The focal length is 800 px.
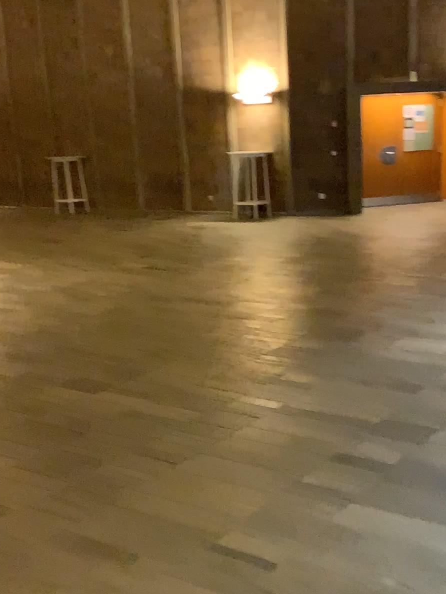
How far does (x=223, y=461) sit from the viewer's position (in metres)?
3.73

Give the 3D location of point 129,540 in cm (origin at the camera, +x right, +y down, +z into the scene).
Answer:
(-36, 93, 304)

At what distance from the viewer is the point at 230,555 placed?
113 inches

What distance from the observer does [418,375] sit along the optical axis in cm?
478

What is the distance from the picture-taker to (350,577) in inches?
105

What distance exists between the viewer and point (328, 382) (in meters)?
4.75

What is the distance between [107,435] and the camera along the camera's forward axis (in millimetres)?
4137

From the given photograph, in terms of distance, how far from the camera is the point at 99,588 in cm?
271

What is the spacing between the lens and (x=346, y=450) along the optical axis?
12.4 ft

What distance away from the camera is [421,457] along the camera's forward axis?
362 cm

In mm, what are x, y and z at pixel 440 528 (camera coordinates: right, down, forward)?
(829, 886, 2963)
